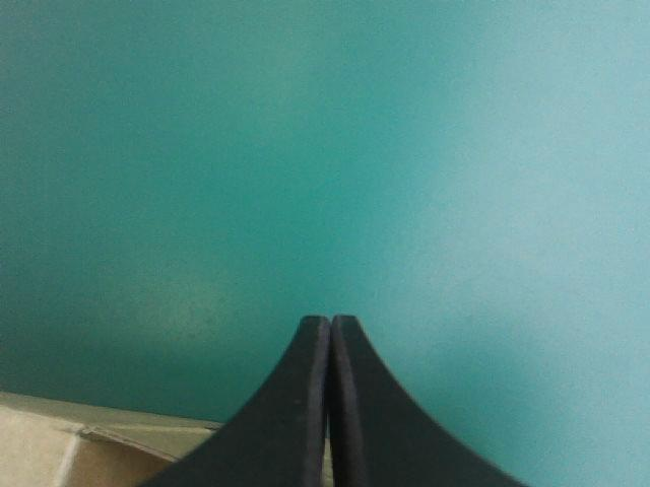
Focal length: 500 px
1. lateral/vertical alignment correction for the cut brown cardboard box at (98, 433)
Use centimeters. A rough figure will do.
left: 6, down: 2
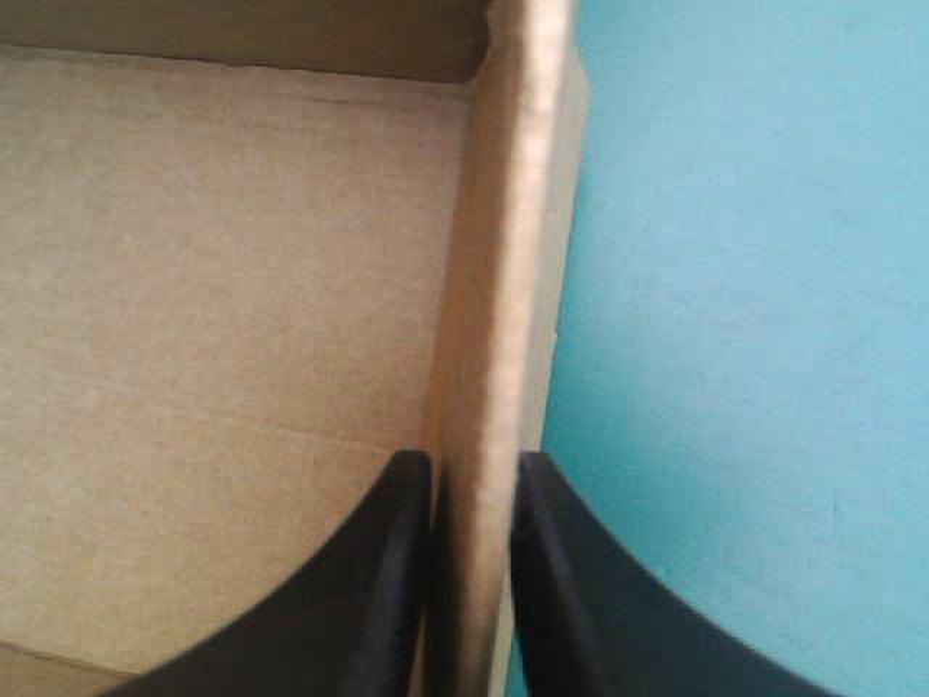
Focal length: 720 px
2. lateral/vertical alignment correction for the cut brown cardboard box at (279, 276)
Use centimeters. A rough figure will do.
left: 5, up: 1
